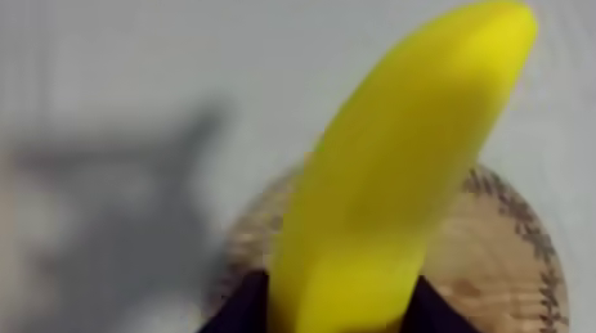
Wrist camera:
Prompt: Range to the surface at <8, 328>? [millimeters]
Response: 370 millimeters.

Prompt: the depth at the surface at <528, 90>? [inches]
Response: 18.5 inches.

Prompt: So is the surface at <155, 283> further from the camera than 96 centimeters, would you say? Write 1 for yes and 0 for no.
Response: 0

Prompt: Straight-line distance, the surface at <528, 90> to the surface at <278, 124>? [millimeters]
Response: 258 millimeters.

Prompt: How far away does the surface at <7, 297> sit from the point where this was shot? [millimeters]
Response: 375 millimeters.

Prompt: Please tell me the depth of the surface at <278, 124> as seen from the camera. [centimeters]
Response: 43.1 centimeters.

